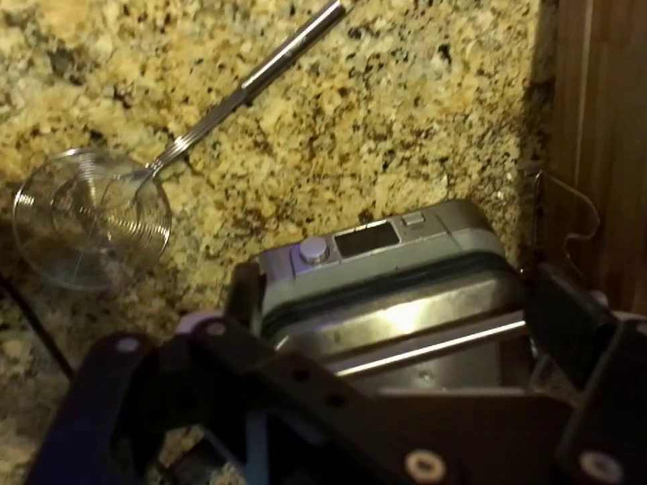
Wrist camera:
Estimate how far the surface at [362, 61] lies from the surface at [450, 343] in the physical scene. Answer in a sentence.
That's roughly 28.1 centimeters.

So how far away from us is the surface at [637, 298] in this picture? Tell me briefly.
Estimated at 49.1 centimeters.

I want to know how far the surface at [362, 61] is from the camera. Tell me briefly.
Roughly 48.9 centimeters from the viewpoint.

